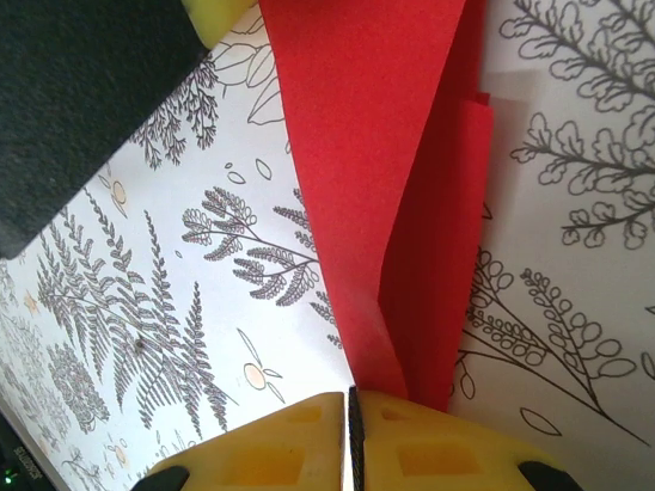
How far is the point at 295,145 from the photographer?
0.279ft

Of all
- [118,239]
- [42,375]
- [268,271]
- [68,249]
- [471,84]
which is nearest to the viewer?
[471,84]

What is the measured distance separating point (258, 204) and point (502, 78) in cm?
6.0

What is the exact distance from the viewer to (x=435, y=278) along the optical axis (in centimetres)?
7.6

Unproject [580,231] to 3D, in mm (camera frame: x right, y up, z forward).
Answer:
(34, 2, 62)

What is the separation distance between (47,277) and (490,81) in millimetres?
229

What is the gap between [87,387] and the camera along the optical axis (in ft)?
0.77

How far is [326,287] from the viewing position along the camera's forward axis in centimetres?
9.0

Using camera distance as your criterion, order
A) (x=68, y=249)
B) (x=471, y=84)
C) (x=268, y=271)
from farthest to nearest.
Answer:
1. (x=68, y=249)
2. (x=268, y=271)
3. (x=471, y=84)

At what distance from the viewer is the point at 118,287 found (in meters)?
0.17

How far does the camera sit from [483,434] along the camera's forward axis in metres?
0.07

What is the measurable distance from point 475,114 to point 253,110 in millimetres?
50

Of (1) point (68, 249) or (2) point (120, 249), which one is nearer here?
(2) point (120, 249)

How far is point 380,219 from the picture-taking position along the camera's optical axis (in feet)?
0.26

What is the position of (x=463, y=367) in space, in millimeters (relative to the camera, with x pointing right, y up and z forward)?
(24, -21, 81)

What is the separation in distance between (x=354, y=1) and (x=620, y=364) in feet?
0.21

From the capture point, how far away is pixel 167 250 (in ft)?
0.46

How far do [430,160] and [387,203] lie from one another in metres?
0.01

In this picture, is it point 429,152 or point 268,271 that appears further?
point 268,271

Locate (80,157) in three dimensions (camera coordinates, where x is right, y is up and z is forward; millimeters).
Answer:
(-27, 10, 51)

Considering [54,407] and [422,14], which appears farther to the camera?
[54,407]

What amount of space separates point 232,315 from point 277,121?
5.6cm

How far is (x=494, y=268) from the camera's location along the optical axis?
0.235 ft
